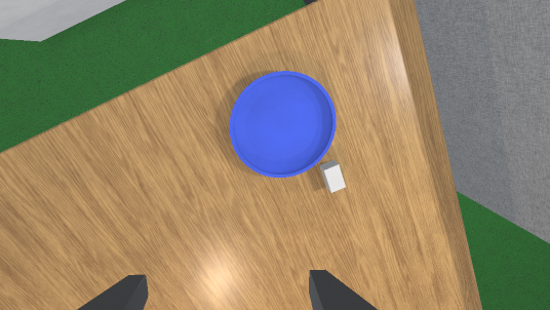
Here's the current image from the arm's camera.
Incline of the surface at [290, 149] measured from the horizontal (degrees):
0 deg
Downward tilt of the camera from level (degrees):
69 deg
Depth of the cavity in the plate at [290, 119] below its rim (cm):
1.3 cm
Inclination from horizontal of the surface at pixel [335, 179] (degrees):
0 deg
